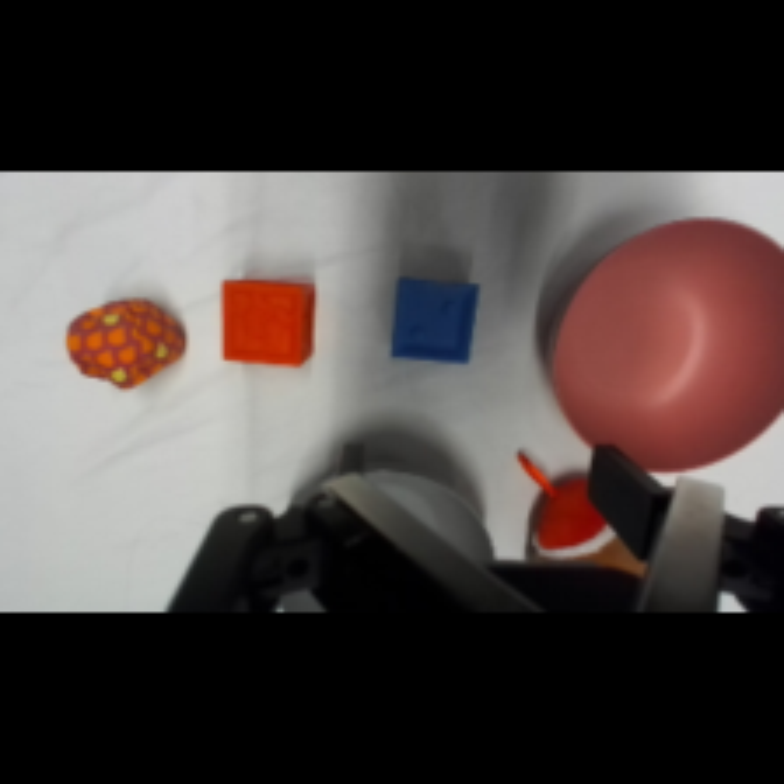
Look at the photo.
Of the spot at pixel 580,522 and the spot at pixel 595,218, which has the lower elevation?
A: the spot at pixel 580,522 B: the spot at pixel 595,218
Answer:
B
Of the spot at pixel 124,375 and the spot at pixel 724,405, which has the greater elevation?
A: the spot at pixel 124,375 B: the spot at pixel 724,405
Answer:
A
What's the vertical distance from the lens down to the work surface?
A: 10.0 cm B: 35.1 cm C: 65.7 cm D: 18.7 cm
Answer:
B
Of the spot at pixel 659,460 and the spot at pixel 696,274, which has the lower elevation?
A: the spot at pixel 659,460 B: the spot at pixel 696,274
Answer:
B
